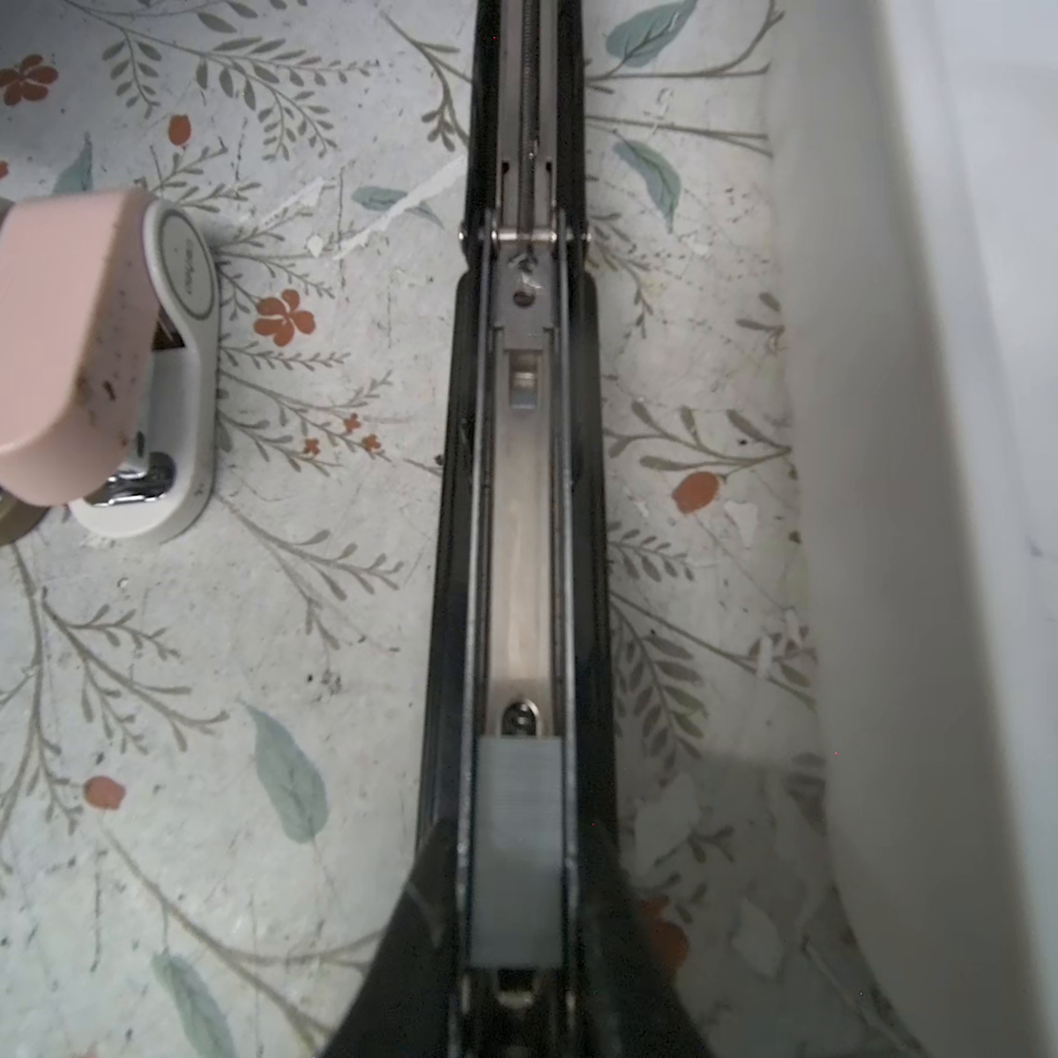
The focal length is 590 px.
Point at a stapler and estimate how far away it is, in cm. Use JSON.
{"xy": [77, 391], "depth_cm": 9.5}
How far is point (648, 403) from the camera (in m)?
0.133
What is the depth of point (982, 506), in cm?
5.7
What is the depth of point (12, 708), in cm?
11.9
